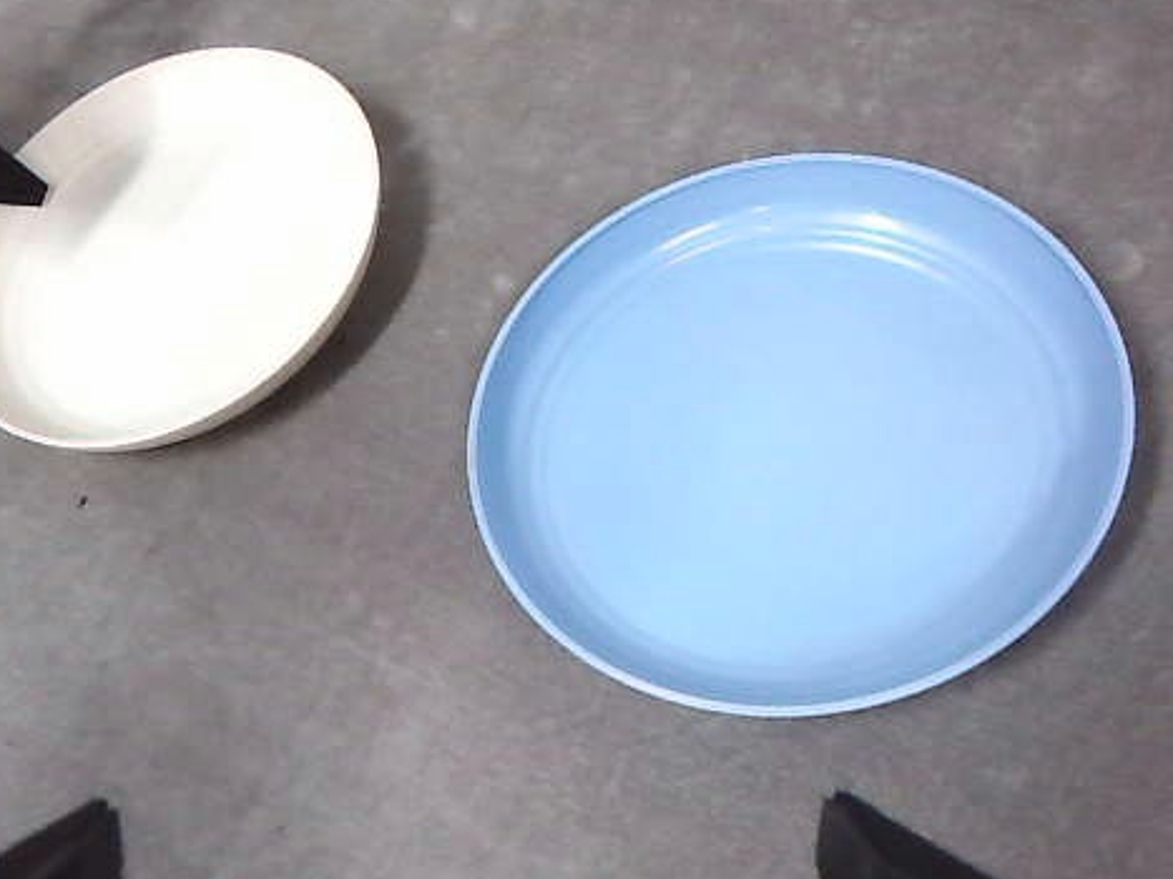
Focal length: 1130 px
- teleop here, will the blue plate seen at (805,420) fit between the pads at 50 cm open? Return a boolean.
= true
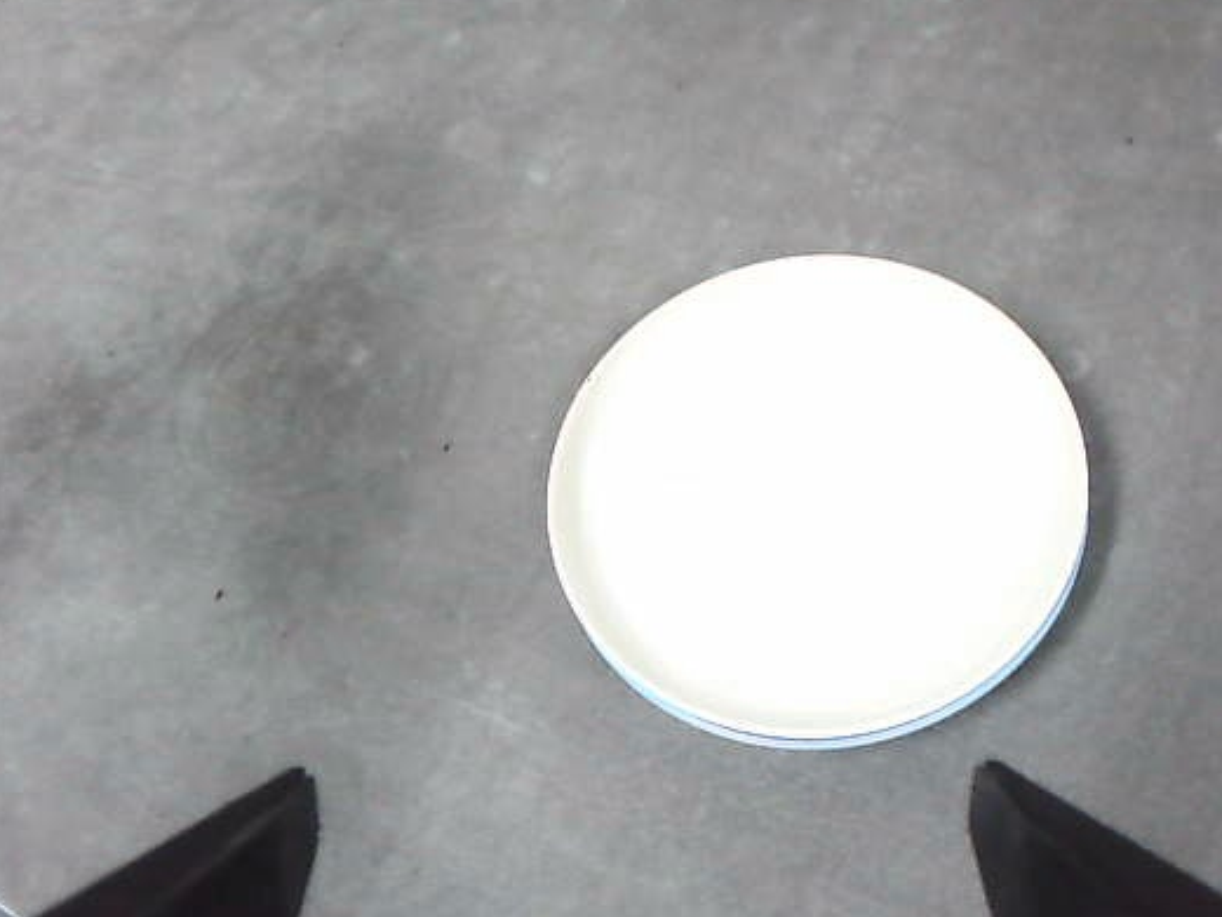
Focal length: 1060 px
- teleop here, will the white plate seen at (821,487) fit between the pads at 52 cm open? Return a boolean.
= true
